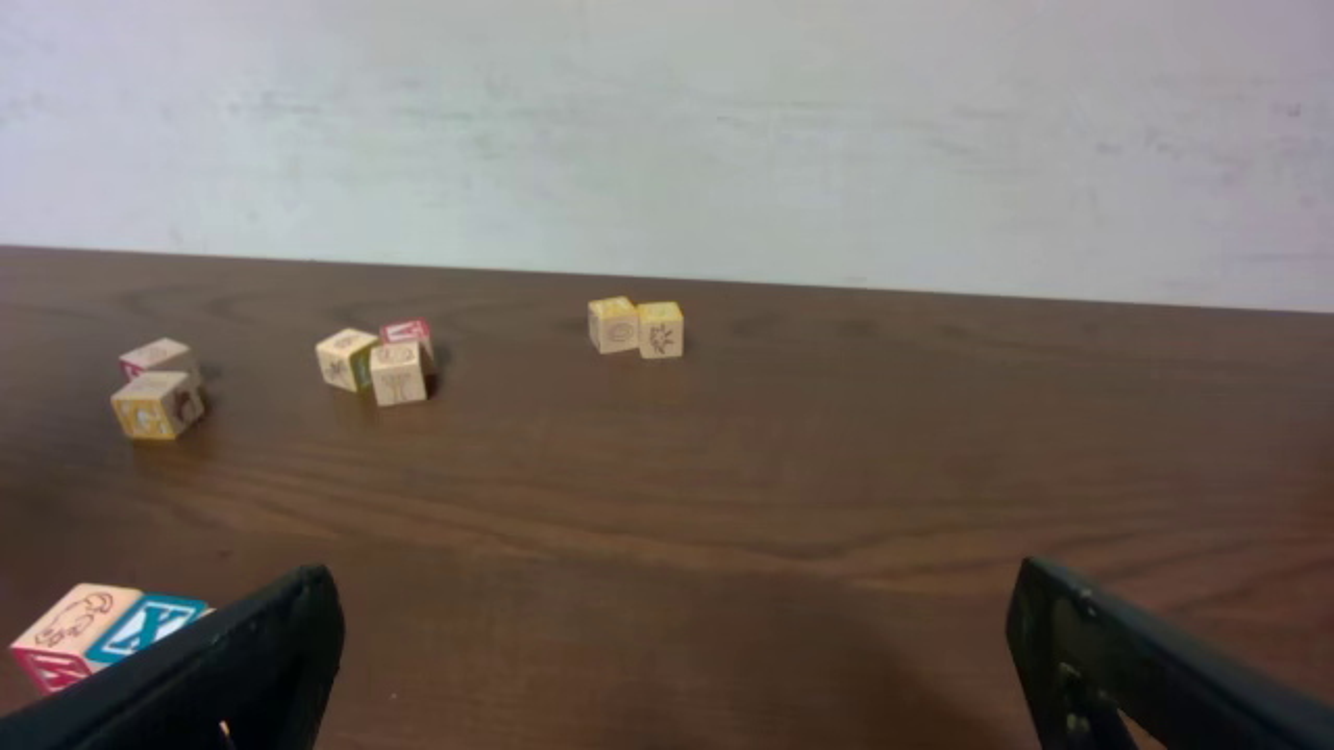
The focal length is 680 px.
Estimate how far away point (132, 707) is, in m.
0.061
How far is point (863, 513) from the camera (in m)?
0.352
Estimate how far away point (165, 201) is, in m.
0.632
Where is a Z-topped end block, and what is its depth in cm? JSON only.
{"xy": [155, 405], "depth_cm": 38.9}
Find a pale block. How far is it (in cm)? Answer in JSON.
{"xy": [613, 319], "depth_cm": 48.2}
